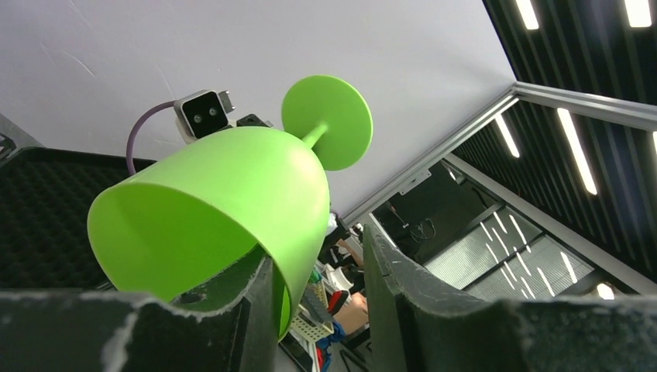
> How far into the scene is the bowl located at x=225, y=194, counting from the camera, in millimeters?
Roughly 123 millimeters from the viewpoint.
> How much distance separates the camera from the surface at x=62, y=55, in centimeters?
64.8 centimeters.
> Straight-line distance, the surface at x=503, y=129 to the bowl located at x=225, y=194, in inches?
It's about 168.4 inches.
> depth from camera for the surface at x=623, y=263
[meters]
3.508 meters from the camera.
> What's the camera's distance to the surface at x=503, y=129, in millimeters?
Estimated at 3844 millimeters.
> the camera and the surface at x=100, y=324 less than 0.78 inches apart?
No.
